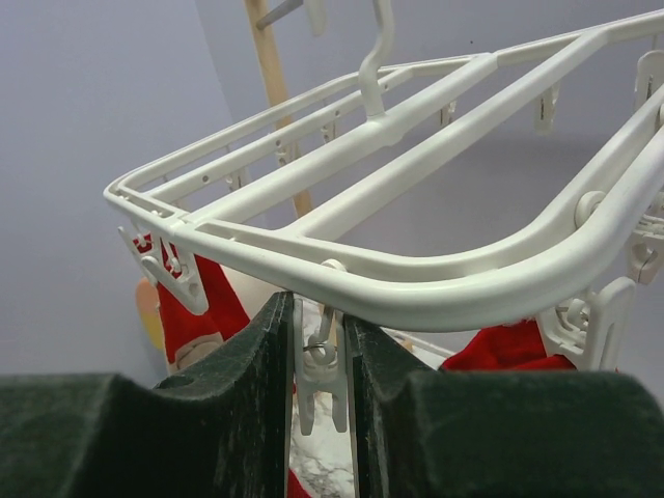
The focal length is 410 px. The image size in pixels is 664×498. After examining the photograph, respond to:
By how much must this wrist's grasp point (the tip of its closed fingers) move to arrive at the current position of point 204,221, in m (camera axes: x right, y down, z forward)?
(-0.061, -0.035, 0.059)

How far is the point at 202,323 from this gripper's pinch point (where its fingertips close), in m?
0.234

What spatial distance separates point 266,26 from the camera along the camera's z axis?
46.0 cm

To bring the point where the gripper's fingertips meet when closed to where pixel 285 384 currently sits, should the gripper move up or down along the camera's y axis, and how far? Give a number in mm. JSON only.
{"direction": "down", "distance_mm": 21}

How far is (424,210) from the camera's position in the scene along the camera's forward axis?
2.051 feet

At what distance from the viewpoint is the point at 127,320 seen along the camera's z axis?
78.4 centimetres

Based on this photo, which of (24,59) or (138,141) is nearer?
(24,59)

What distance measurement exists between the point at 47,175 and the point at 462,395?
0.801 metres

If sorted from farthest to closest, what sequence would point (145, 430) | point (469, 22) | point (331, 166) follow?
point (469, 22) → point (331, 166) → point (145, 430)

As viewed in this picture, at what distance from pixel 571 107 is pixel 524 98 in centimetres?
24.7

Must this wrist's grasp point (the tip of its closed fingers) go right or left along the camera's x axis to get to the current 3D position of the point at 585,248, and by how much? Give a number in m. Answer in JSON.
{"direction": "right", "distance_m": 0.072}

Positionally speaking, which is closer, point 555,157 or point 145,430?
point 145,430

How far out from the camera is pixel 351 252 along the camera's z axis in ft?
0.423

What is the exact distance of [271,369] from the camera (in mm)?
100

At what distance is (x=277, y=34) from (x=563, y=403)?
75.1 centimetres

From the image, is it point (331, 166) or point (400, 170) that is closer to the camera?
point (400, 170)

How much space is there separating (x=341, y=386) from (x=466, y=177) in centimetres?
46.8

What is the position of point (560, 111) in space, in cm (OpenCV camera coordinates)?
(24.1, -15.0, 43.0)

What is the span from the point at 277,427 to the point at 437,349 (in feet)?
2.084

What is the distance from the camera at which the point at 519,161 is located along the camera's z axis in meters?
0.487

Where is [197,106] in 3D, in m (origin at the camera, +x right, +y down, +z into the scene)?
(-0.276, -0.292, 0.812)

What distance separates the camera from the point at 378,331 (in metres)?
0.104

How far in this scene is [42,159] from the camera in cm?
64.9

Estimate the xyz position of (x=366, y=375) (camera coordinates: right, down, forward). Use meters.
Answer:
(0.006, 0.024, 0.079)

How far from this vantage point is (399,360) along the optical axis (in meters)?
0.084

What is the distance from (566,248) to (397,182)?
8.9 centimetres

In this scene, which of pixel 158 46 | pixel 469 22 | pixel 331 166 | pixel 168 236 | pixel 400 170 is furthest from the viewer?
pixel 158 46
